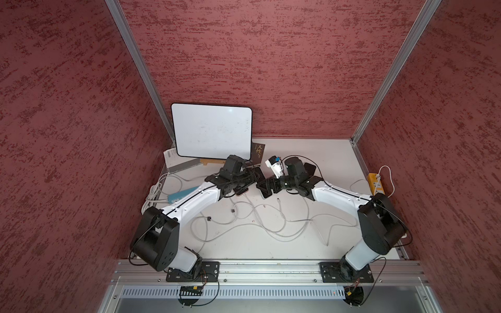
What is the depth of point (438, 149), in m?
0.703
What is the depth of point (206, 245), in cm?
82.2
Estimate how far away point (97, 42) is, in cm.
66.6
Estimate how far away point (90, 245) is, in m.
0.641
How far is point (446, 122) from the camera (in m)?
0.677
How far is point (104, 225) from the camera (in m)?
0.701
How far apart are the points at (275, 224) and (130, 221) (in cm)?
65.5
